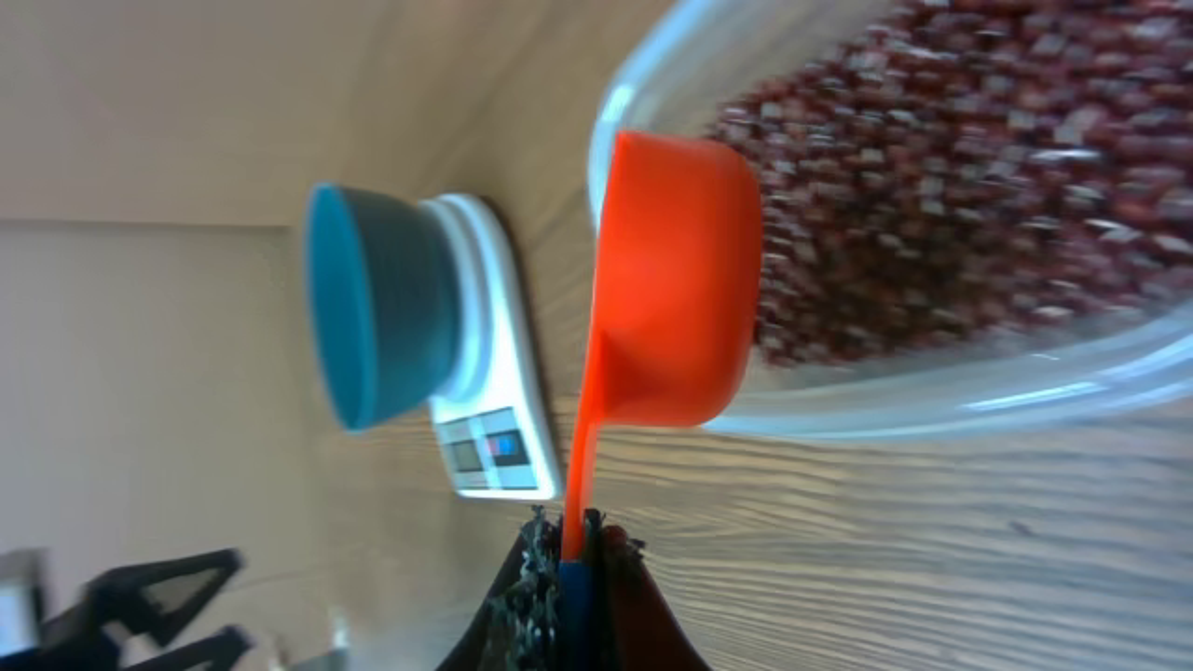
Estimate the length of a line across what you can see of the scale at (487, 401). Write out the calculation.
Physical size ≈ 21.0 cm
Edges: (443, 196), (506, 498)
Size in pixels = √((506 − 443)² + (498 − 196)²) = 309 px
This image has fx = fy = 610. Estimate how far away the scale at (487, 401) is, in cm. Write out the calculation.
Depth = focal length × physical size / size in pixels = 610 × 21.0 / 309 = 41.5 cm
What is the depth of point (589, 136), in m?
0.32
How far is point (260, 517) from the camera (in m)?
1.06
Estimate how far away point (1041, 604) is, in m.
0.17
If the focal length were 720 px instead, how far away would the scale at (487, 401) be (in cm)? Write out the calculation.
Depth = focal length × physical size / size in pixels = 720 × 21.0 / 309 = 48.9 cm
